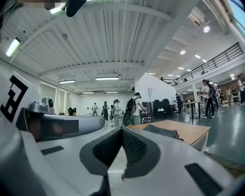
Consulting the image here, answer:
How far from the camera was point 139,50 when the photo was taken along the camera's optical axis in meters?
1.914

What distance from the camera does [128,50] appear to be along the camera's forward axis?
1.932 meters

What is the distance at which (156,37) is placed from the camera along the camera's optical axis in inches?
52.64

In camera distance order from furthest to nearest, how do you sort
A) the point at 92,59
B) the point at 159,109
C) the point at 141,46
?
the point at 159,109, the point at 92,59, the point at 141,46

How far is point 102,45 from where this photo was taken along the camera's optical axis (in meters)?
1.657

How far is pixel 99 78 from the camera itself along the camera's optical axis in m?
3.154

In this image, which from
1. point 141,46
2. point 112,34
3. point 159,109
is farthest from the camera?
point 159,109

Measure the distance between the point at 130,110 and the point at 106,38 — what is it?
2238 mm

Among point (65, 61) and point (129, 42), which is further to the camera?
point (65, 61)

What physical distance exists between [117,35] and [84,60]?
5.246 ft

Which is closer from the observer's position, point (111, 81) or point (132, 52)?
point (132, 52)

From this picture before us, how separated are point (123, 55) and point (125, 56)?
125 mm

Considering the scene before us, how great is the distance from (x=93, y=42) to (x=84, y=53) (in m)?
0.623

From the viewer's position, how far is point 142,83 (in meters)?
4.299

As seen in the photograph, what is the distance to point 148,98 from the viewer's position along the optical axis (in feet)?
13.832

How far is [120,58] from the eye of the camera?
221.5cm

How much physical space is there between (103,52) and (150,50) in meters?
1.608

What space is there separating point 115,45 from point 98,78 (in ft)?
6.031

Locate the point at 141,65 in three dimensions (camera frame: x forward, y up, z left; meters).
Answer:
(2.532, 1.346, -0.800)

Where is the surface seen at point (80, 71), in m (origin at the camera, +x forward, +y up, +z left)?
(2.869, 1.334, 2.152)

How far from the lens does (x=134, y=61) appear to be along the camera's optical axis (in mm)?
2528

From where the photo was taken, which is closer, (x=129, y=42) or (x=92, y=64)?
(x=129, y=42)

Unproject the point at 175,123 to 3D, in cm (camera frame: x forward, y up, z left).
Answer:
(105.8, -51.3, -102.7)
